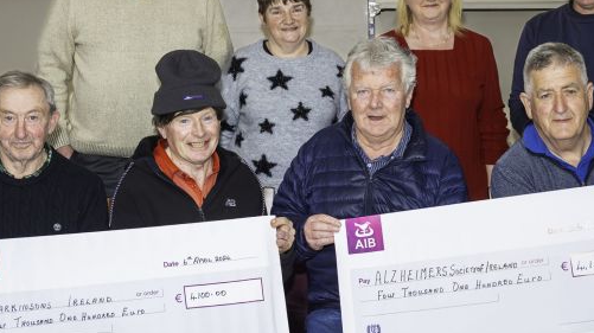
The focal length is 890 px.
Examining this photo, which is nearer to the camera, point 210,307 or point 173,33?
point 210,307

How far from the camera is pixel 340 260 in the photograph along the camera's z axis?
266 centimetres

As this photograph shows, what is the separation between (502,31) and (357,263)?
3088 millimetres

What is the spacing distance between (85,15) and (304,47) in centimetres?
91

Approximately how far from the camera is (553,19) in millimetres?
3659

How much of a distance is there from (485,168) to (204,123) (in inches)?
56.6

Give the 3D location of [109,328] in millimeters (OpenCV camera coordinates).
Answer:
(-550, 477, 2623)

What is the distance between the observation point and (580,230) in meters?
2.64

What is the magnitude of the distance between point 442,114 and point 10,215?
5.67 feet

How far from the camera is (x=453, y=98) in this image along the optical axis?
3616 mm

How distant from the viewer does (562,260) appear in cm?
265

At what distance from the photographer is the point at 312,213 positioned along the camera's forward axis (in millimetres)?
2948

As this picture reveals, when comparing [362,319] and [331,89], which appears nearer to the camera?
[362,319]

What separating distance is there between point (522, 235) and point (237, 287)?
87 cm

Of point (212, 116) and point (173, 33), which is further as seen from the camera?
point (173, 33)

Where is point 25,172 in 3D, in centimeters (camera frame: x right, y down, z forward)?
(-90, 2, 296)

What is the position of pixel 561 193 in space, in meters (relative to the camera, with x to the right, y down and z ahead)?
(0.79, 0.08, 2.64)

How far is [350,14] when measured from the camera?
17.1 feet

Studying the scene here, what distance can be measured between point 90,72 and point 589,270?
84.1 inches

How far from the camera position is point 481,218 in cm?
266

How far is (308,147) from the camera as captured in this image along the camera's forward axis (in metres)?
3.02
